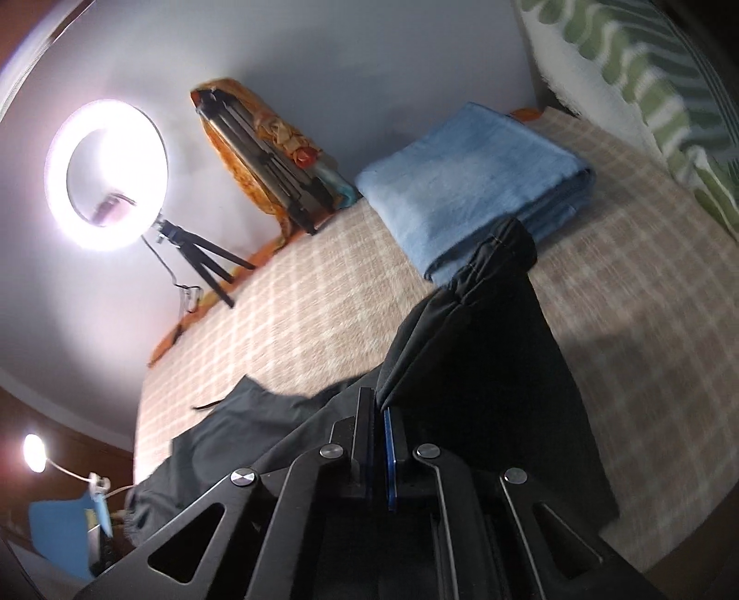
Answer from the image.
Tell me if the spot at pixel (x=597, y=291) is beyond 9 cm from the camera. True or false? true
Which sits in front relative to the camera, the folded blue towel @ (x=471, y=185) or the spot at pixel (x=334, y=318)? folded blue towel @ (x=471, y=185)
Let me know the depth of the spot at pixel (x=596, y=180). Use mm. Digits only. 239
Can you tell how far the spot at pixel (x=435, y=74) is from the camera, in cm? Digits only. 33.3
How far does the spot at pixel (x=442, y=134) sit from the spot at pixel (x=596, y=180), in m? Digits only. 0.224
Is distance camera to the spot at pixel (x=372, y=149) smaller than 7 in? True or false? false
